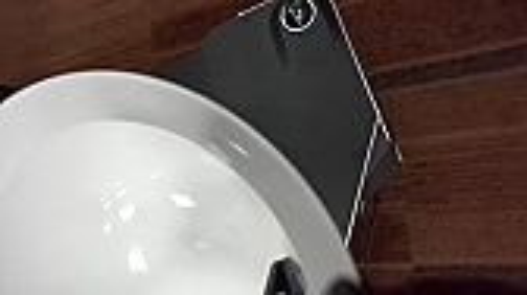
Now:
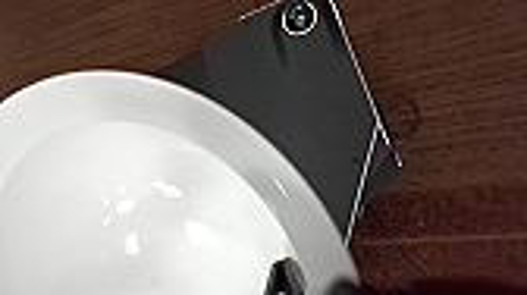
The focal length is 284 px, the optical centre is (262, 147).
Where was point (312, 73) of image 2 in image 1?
[313, 69]
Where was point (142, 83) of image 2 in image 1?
on the gripper
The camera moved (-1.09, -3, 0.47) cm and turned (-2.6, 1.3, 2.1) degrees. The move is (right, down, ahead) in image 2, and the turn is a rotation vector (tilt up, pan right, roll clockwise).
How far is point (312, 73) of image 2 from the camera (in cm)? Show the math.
In image 1: (313, 69)
Lens distortion: small
With the camera's turn undone = (313, 69) rotated by (2.6, -1.3, -2.1) degrees = (304, 54)
Disparity in y = 54 - 73 = -19 px
Pixels from centre = 54 - 147 = -93 px
Depth = (focal length * move down - pixels from centre * move ahead) / disparity = (284 * (-3) - (-93) * 0.47) / (-19) = (-852 - (-43.71)) / (-19) = -808.29 / (-19) = 42.5 cm
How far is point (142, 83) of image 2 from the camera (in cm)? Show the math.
In image 1: it moves with the camera, so can't triangulate
Estimated depth ~ 12.3 cm
